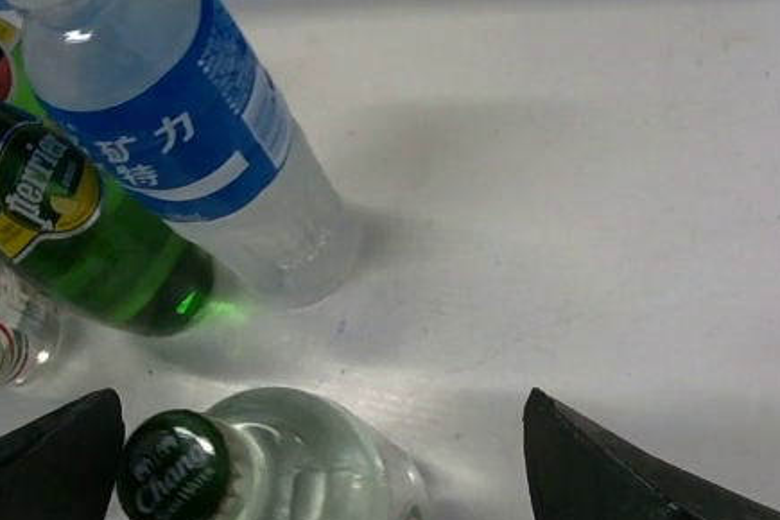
1. Which way should the end effector shift to line up with the green cap near x=173, y=483, left or right?
Left
2. Looking at the image, is the green bottle near x=26, y=190 situated on the gripper's left or right?
Left
3. Advance the TCP 0.07 m along its approach direction: would it remain short of the green bottle near x=26, y=190?
Yes
